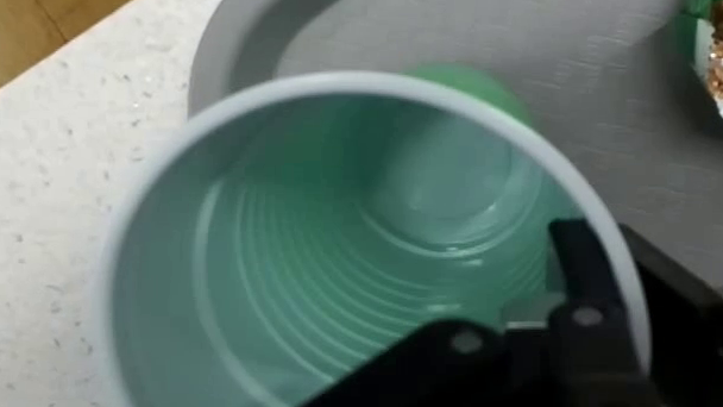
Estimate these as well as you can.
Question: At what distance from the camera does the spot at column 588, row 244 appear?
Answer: 14.6 cm.

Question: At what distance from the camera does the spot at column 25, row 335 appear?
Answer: 31.5 cm.

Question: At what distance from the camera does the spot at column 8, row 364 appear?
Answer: 31.9 cm.

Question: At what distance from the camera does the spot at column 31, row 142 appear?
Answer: 29.4 cm.

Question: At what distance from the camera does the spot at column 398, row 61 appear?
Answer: 26.1 cm.

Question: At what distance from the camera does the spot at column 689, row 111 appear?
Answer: 24.9 cm.

